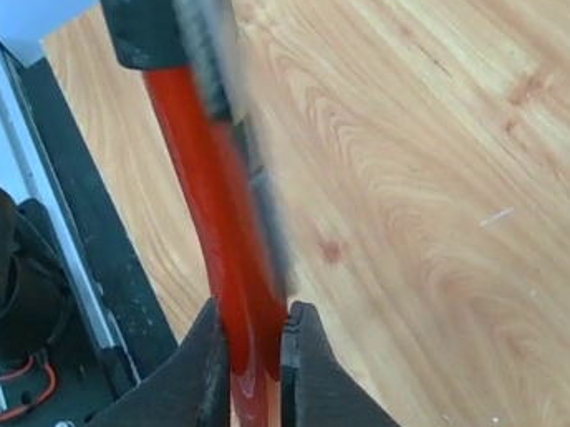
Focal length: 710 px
### Given the spot at (x=297, y=262) and the spot at (x=212, y=141), return the one farther from the camera.
the spot at (x=297, y=262)

### How far from the camera would you say the spot at (x=28, y=148) is? Round it.
approximately 59 centimeters

### Work out how far the spot at (x=383, y=83) is from the camera's viewpoint. Round it.
approximately 51 centimeters

### i need the depth for the spot at (x=526, y=144)
Round it.
approximately 45 centimeters

### Estimate the distance from the camera to the spot at (x=209, y=416). Round it.
approximately 9 centimeters

### Not the pixel distance, the real one: how far is the spot at (x=526, y=144) from the spot at (x=383, y=83)? Round it.
approximately 11 centimeters

### distance camera the spot at (x=458, y=310)
Round it.
approximately 41 centimeters

### how far away is the spot at (x=28, y=148) from the spot at (x=212, y=141)
Round it.
approximately 52 centimeters

